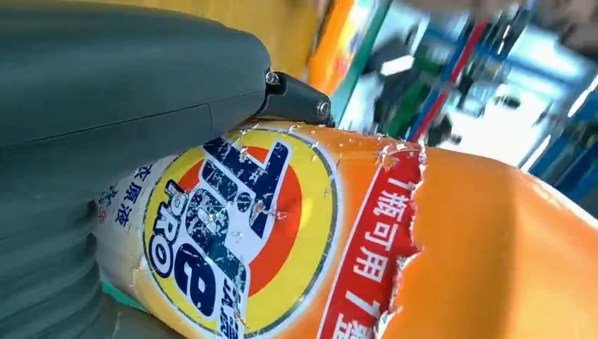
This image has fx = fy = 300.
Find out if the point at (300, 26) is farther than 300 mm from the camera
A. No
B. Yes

B

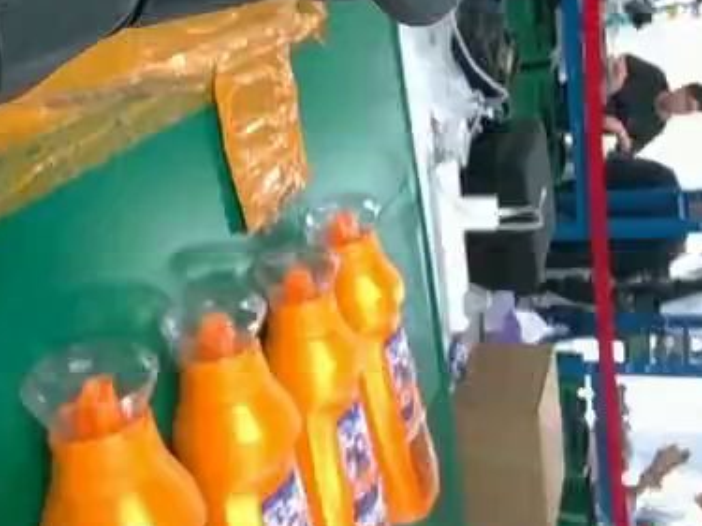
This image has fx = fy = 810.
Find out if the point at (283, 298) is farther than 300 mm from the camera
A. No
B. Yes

B

